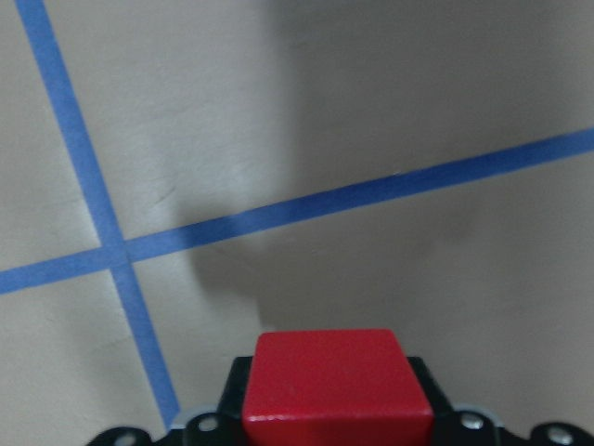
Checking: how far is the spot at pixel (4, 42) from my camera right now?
158 millimeters
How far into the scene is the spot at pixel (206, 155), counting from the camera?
173 millimeters
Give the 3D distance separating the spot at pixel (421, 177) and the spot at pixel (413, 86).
37 millimeters
